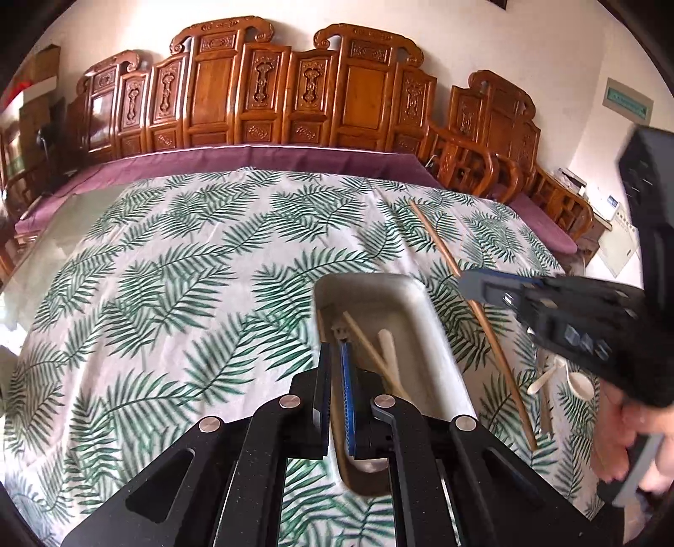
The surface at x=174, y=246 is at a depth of 0.331 metres.
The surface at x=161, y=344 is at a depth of 0.229 metres.
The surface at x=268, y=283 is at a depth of 0.309 metres.
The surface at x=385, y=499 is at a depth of 0.163 metres.
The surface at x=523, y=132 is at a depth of 1.031 metres.
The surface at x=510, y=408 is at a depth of 0.232 metres.
